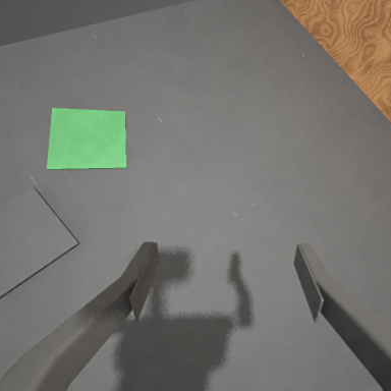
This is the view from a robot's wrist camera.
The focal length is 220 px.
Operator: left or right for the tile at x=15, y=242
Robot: left
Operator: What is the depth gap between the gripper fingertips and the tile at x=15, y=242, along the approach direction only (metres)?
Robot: 0.082
